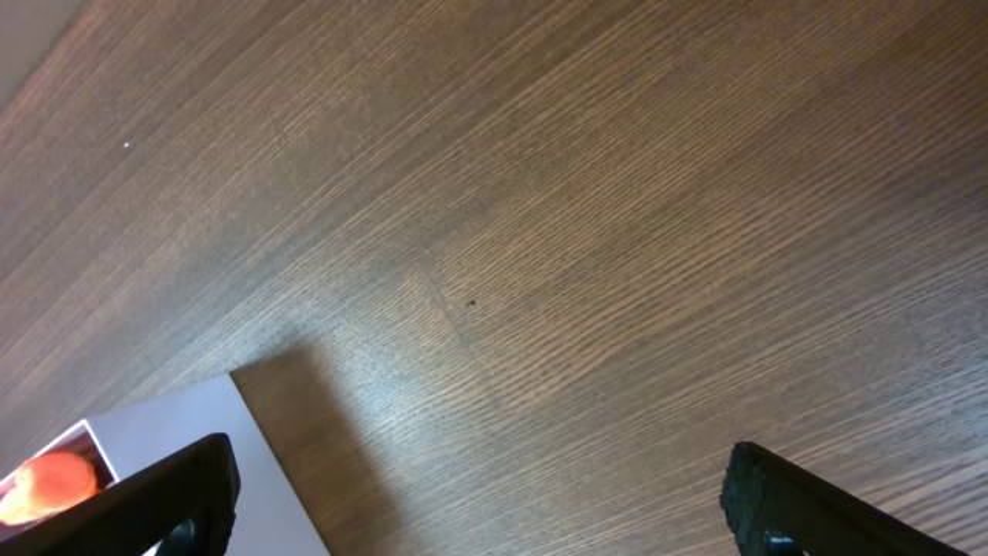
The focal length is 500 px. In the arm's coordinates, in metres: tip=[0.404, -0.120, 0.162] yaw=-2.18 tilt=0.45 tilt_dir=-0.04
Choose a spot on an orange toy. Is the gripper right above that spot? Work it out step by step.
Orange toy: at (56, 476)
Going straight down, the gripper lands at: (574, 324)
Offset right in the image ≈ -0.271 m
Offset up in the image ≈ -0.084 m
Image right, in the arm's axes = (cos(yaw), sin(yaw)) = (cos(-2.18), sin(-2.18)) = (-0.572, -0.820)
Image up, in the arm's axes = (-sin(yaw), cos(yaw)) = (0.820, -0.572)
Move = offset right × image right + offset up × image up = -0.271 × (-0.572, -0.820) + (-0.084) × (0.820, -0.572) = (0.086, 0.270) m
New position = tip + move = (0.404, -0.120) + (0.086, 0.270) = (0.490, 0.150) m
Length of the move = √(0.086² + 0.270²) = 0.283 m
Lined up (within 0.02 m)? 0.283 ≥ 0.02, so no
